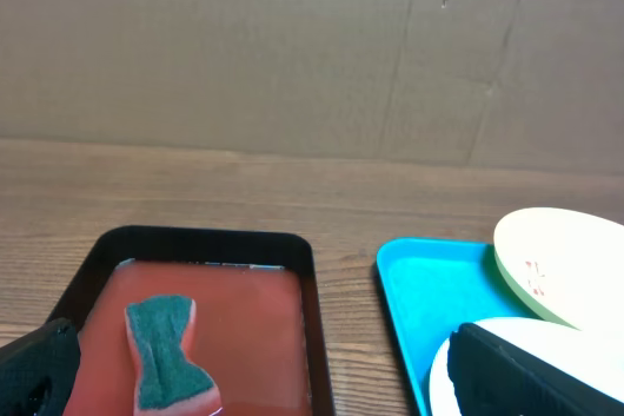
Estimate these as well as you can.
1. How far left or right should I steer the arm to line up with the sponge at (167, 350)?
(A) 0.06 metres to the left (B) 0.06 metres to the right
A
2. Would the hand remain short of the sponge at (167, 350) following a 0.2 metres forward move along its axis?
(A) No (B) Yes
A
